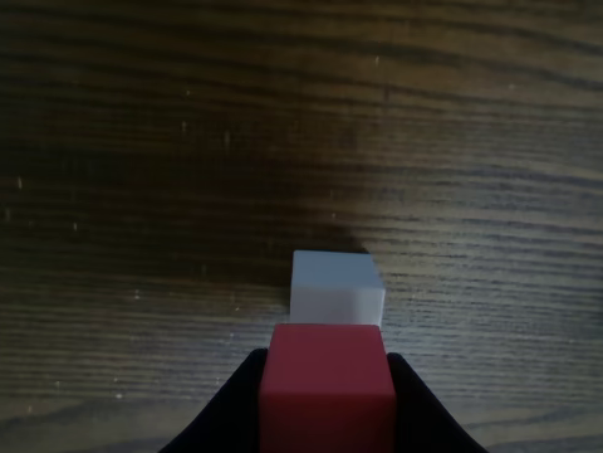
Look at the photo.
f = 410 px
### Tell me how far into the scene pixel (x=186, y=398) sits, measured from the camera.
15.2 centimetres

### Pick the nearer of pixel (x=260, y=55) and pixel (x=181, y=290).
pixel (x=260, y=55)

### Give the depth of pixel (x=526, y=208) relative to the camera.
13.0 centimetres

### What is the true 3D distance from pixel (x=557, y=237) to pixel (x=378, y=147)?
6.9 centimetres

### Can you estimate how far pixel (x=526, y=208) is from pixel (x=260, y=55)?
9.7 centimetres

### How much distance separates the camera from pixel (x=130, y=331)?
14.4 centimetres

